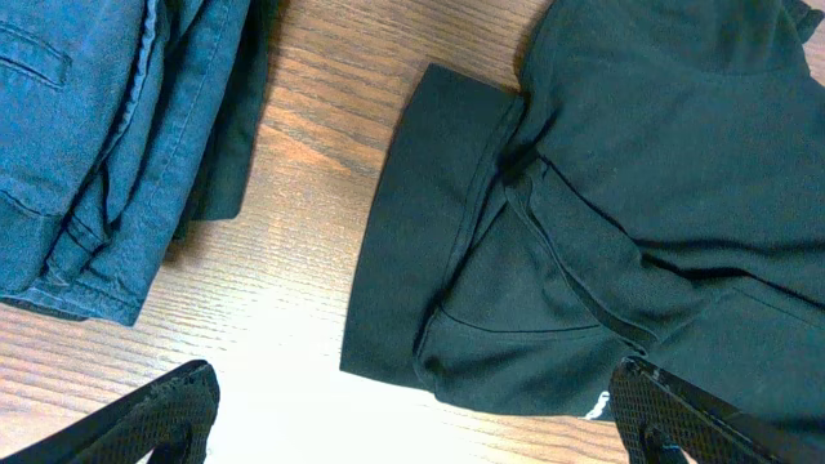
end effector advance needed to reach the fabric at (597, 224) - 0.202 m.
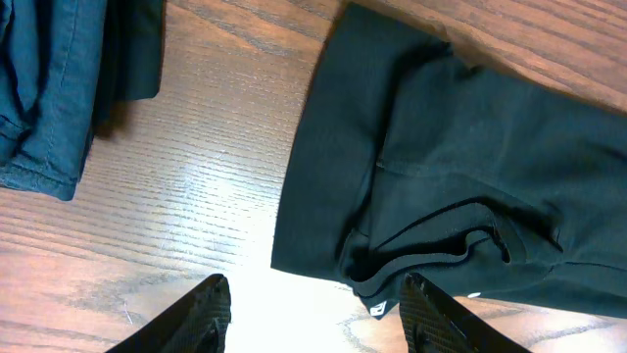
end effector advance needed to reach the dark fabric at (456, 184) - 0.158 m.
